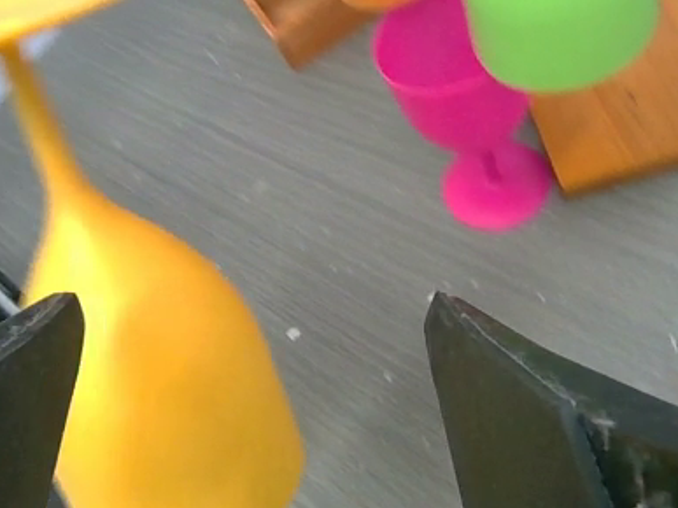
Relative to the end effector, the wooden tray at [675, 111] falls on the right.
